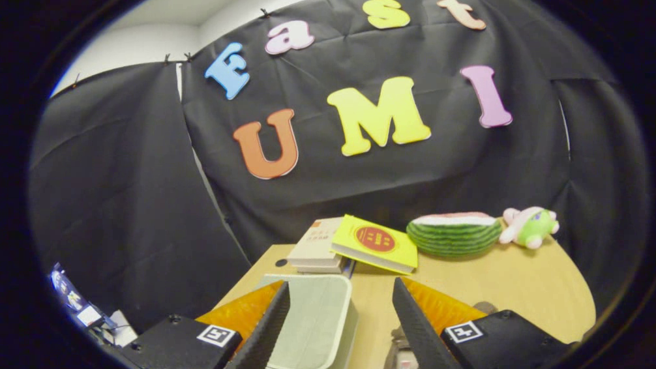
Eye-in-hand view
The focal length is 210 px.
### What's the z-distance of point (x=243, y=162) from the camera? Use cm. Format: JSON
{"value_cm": 99.3}

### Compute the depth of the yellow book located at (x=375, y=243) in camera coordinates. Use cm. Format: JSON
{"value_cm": 60.9}

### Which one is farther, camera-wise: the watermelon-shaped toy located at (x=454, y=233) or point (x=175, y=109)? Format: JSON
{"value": "point (x=175, y=109)"}

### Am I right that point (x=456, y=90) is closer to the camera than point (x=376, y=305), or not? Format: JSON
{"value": false}

